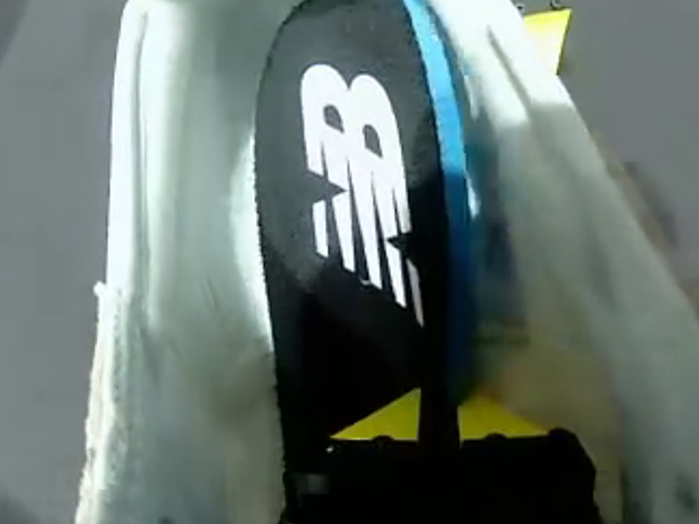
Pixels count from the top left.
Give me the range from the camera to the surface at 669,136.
It's about 4.8 in away.
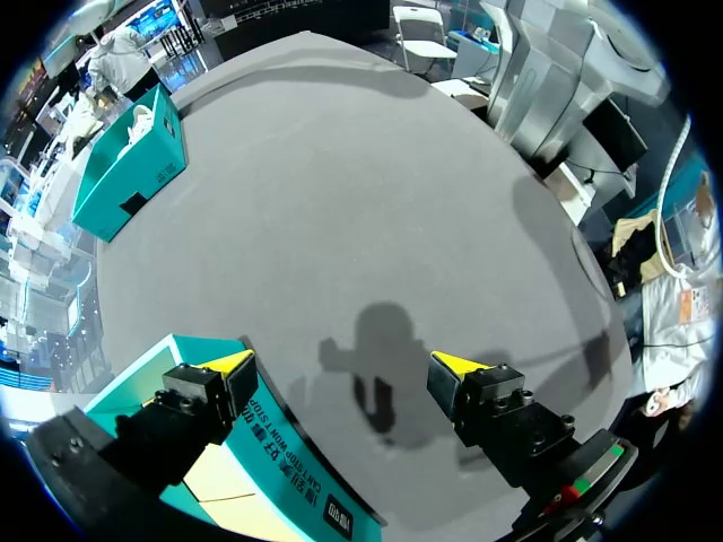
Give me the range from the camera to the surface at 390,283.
It's about 12.2 in away.
